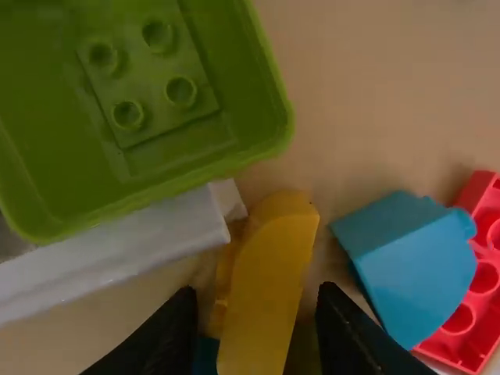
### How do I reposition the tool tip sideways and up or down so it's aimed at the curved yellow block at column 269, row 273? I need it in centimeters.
0.3 to the right; 1.6 up

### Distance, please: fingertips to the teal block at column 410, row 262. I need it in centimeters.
4.5

